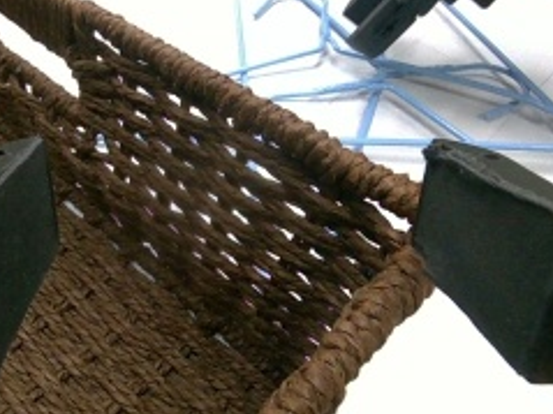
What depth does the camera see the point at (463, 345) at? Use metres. That's 0.240 metres.
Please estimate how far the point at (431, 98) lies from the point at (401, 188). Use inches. Approximately 10.4 inches.
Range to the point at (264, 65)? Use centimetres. 36.4 centimetres, roughly.
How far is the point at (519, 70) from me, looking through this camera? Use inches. Somewhere near 15.4 inches.
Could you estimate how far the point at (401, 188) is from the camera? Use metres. I'd estimate 0.125 metres.
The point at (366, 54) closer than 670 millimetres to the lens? yes
